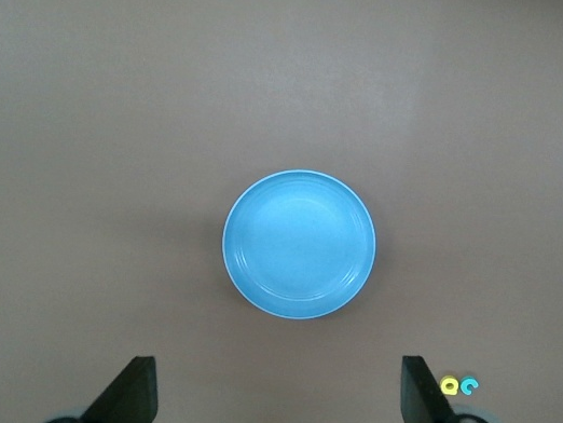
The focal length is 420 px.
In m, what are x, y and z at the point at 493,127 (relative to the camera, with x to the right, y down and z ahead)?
(0.278, -0.110, 0.529)

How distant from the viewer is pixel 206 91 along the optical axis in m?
0.542

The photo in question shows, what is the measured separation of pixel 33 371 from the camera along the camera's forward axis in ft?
2.012

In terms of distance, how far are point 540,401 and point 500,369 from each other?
0.264 feet

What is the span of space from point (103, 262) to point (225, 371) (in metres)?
0.228

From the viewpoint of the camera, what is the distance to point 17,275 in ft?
1.944

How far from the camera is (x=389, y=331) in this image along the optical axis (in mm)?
578

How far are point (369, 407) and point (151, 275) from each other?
0.362 meters

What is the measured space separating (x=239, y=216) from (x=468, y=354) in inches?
14.80

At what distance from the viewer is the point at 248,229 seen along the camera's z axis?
559 millimetres

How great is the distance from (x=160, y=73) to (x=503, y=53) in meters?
0.440

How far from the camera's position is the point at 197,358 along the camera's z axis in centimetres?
59.8

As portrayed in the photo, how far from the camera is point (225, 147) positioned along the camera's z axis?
552 millimetres

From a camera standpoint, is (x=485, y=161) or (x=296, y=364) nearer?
(x=485, y=161)

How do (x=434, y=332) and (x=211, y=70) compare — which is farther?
(x=434, y=332)

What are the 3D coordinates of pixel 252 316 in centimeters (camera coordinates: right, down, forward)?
(-3.9, 14.6, 58.4)

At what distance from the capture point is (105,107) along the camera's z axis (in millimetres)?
551

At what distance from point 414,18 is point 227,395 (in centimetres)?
57.1

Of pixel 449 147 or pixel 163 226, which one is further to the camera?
pixel 163 226

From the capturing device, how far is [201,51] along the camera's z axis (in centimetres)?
53.4

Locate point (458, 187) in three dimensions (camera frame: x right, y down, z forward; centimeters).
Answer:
(23.7, -3.2, 54.3)
